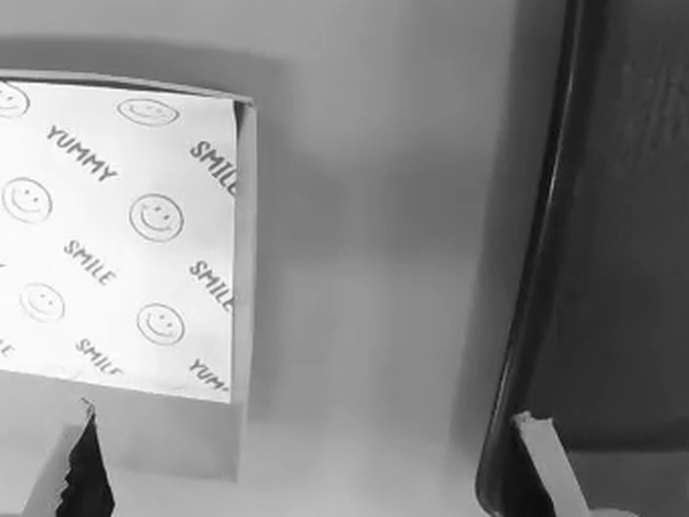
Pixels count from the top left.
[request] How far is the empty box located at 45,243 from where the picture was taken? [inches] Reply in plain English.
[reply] Roughly 9 in.
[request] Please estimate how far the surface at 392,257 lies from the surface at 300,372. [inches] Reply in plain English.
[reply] Looks like 2 in.
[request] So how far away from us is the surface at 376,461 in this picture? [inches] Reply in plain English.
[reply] Roughly 11 in.
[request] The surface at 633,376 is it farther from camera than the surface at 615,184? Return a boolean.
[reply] true
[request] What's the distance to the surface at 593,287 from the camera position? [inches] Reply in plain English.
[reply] It's about 9 in away.
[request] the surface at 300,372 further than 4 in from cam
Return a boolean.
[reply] true
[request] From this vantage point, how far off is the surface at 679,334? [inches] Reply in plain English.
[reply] 10 in.
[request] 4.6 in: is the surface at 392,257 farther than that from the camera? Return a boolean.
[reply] true
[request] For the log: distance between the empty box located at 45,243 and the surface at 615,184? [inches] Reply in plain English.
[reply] roughly 7 in
